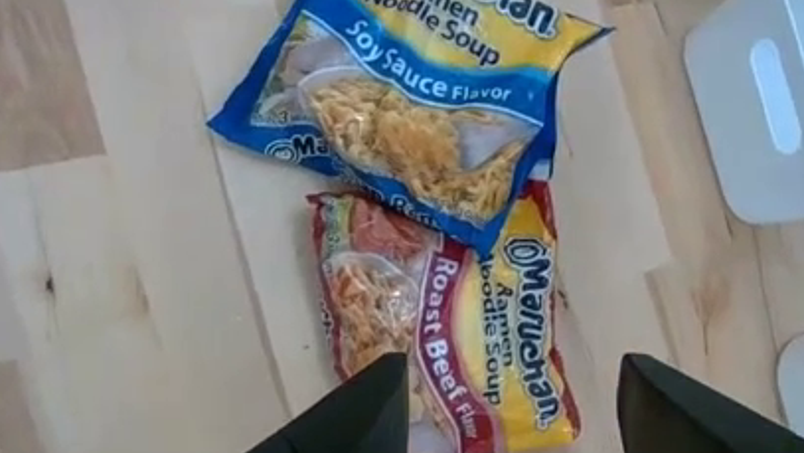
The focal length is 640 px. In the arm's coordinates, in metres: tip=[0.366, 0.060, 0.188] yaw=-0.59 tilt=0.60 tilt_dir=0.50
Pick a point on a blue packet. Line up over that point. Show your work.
Blue packet: at (407, 101)
Where the gripper would land: (353, 379)
Gap right in the picture ~ 0.012 m
Gap up in the picture ~ 0.113 m
Picture right, in the arm's axes = (cos(yaw), sin(yaw)) = (cos(-0.59), sin(-0.59)) = (0.831, -0.556)
Picture up, in the arm's axes = (-sin(yaw), cos(yaw)) = (0.556, 0.831)
Move = gap right * picture right + gap up * picture up = 0.012 * (0.831, -0.556) + 0.113 * (0.556, 0.831) = (0.073, 0.087) m
Goal = tip + move = (0.366, 0.060) + (0.073, 0.087) = (0.439, 0.147) m
Length of the move = sqrt(0.073**2 + 0.087**2) = 0.114 m
Lined up before moving (within 0.02 m)? 0.114 >= 0.02, so no
